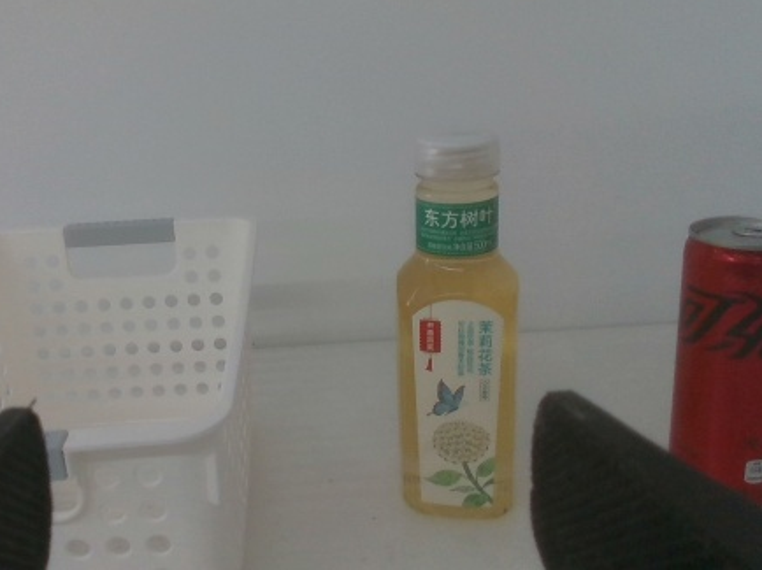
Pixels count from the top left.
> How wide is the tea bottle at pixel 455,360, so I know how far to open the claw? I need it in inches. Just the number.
2.2
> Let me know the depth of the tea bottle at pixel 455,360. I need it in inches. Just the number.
15.4
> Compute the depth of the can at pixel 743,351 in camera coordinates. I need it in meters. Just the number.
0.375
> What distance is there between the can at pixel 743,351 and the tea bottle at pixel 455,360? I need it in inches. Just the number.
5.2
